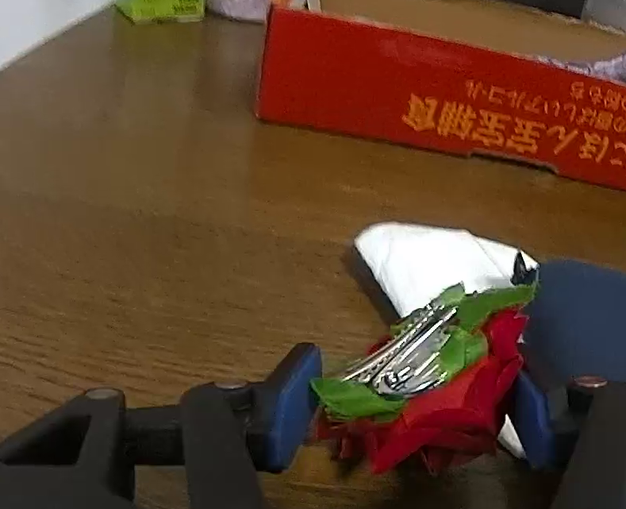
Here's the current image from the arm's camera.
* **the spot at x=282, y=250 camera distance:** 248 mm
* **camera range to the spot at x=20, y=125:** 306 mm
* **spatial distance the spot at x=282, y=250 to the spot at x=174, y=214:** 52 mm
